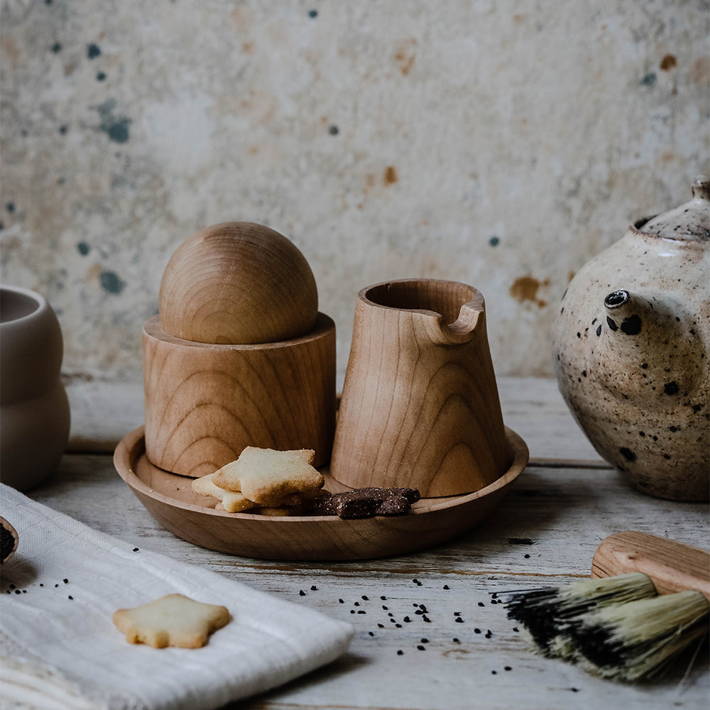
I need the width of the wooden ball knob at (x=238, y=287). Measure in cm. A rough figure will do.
7 cm
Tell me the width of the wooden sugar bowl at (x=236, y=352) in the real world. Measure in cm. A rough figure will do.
9 cm
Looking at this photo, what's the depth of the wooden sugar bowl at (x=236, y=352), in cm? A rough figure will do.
60 cm
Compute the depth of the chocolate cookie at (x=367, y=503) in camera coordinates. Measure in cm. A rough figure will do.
56 cm
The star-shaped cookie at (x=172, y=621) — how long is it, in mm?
45 mm
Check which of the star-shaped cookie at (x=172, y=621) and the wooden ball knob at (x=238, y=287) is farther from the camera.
the wooden ball knob
